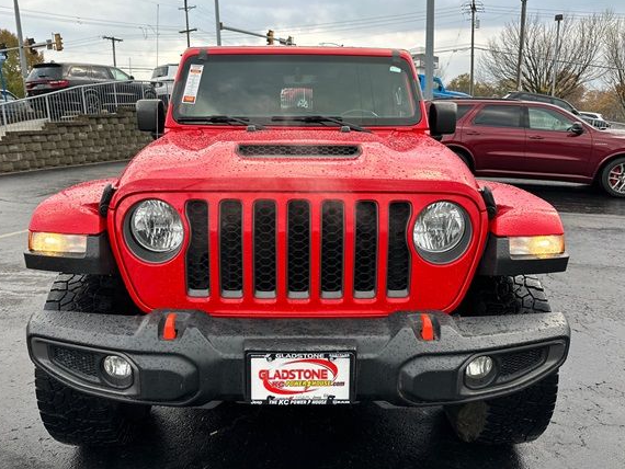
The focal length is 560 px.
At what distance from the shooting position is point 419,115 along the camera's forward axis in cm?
334

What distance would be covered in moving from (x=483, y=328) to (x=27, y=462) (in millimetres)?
2055

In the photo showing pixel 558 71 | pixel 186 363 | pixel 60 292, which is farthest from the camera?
pixel 558 71

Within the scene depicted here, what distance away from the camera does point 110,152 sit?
16.4 metres

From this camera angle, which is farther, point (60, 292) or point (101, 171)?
point (101, 171)

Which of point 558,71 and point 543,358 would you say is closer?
point 543,358

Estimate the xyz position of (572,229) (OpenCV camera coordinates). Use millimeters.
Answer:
(3499, -67, 7593)

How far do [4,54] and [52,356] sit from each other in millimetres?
51090

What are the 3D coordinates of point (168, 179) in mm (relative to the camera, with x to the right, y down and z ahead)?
(-538, -207, 2074)

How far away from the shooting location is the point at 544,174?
10.2m

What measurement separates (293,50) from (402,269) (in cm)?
193

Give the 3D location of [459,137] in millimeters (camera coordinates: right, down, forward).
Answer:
(2708, -1784, 10328)

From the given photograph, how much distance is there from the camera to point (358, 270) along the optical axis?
2173 mm

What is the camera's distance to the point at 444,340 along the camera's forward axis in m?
1.96

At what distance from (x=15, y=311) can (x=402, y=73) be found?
342 cm

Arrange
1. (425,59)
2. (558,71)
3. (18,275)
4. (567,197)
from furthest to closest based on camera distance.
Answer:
(558,71) > (425,59) > (567,197) > (18,275)

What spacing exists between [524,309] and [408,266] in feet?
1.76

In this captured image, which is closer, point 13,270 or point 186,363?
point 186,363

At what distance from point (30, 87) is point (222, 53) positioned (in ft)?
51.6

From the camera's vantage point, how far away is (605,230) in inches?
300

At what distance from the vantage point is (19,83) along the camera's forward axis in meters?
54.8

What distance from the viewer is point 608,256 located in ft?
20.6

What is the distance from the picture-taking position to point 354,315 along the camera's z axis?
7.12 ft
